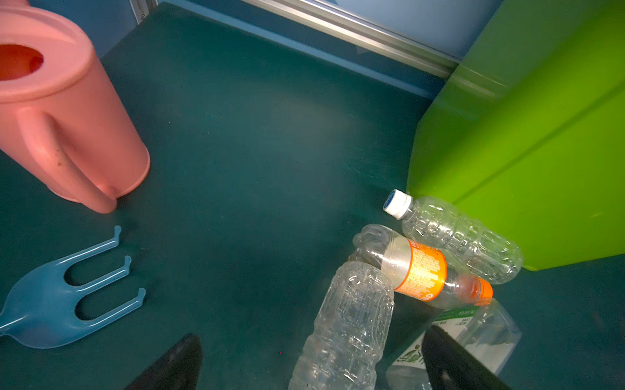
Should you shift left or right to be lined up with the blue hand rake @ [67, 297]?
With respect to the fingers, the blue hand rake @ [67, 297] is located on the left.

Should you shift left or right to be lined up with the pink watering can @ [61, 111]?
With respect to the fingers, the pink watering can @ [61, 111] is located on the left.

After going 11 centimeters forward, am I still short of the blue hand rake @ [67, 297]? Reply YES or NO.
NO

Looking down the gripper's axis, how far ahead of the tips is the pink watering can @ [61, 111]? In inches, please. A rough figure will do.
Ignoring sideways offset, the pink watering can @ [61, 111] is ahead of the fingertips along the gripper's pointing direction by 4 inches.

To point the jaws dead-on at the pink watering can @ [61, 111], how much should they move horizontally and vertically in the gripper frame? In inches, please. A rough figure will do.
In the gripper frame, pointing the fingers straight at the pink watering can @ [61, 111] calls for a shift of 7 inches to the left and 3 inches up.

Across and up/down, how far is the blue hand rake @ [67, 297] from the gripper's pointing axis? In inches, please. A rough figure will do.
The sideways and vertical offset from the gripper's axis to the blue hand rake @ [67, 297] is 8 inches to the left and 2 inches down.

